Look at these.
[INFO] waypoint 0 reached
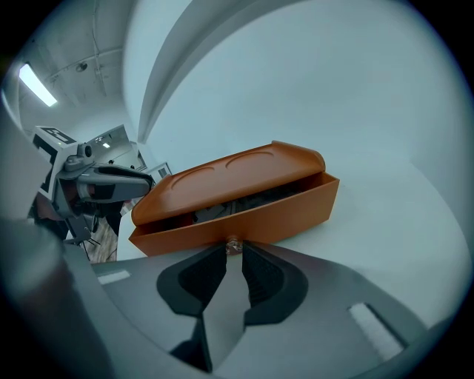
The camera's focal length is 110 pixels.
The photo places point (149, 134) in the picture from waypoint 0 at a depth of 1556 mm.
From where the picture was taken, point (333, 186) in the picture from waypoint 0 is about 109 mm away.
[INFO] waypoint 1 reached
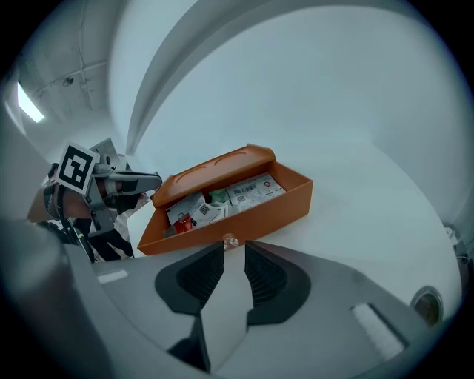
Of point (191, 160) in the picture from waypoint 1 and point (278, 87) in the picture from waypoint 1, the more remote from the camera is point (191, 160) in the picture from waypoint 1.
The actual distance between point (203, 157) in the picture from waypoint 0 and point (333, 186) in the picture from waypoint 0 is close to 884 mm.
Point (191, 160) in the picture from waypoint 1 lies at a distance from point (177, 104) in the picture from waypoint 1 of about 450 mm.
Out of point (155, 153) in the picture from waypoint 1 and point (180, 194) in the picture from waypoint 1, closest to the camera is point (180, 194) in the picture from waypoint 1.
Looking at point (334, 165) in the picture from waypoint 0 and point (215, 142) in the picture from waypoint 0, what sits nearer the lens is point (334, 165) in the picture from waypoint 0.
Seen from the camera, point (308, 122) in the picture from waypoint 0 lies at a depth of 315 mm.
